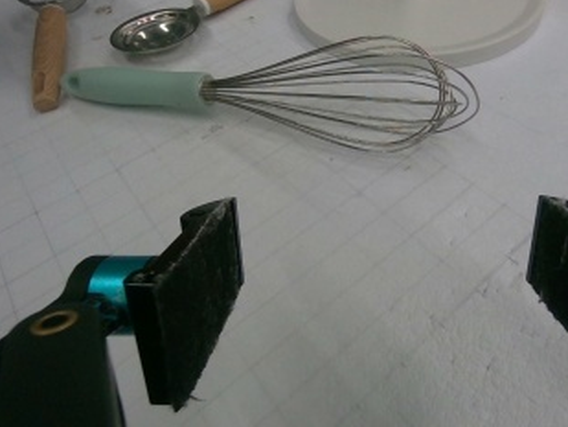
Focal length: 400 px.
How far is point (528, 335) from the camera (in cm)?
16.3
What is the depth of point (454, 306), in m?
0.173
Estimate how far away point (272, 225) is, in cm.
20.7
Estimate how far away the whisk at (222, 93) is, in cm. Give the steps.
Real size: about 28.6 cm
Endpoints: (68, 93), (477, 93)
Apparent size = 477 - 68 = 409 px
Distance from the camera = focal length * real size / apparent size = 400 * 28.6 / 409 = 28.0 cm
